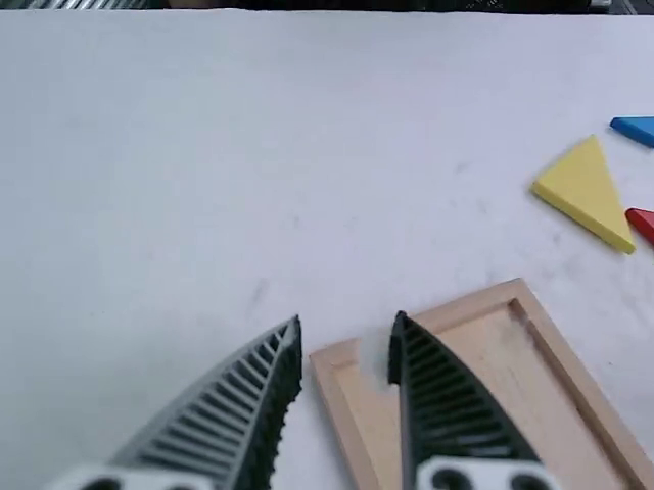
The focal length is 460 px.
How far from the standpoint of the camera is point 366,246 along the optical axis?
254 mm

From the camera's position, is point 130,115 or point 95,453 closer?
point 95,453

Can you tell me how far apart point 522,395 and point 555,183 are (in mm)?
129

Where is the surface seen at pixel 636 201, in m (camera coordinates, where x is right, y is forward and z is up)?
(0.184, 0.267, 0.022)

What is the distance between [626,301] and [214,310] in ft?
0.688

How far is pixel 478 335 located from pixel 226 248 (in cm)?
13.7

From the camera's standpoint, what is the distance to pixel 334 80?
31.9 centimetres

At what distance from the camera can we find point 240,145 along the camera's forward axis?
0.291m

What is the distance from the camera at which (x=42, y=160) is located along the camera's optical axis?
0.940 feet

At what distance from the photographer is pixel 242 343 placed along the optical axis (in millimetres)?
227

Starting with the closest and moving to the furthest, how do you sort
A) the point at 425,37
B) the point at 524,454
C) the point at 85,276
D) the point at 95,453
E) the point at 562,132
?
the point at 524,454, the point at 95,453, the point at 85,276, the point at 562,132, the point at 425,37

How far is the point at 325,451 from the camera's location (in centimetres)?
20.4

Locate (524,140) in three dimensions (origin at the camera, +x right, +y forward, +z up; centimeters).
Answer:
(13.0, 29.2, 6.2)

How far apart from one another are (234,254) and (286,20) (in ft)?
0.658

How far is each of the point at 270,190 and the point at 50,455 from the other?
0.167 metres

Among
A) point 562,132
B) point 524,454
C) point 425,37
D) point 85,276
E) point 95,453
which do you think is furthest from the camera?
point 425,37

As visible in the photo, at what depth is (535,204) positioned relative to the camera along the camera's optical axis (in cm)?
26.7

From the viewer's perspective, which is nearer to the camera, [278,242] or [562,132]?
[278,242]

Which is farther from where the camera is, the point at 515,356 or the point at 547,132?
the point at 547,132

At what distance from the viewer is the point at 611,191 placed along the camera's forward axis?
26.9 centimetres

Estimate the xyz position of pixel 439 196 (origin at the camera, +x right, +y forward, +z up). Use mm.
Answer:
(72, 270, 25)

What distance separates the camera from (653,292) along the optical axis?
0.786ft
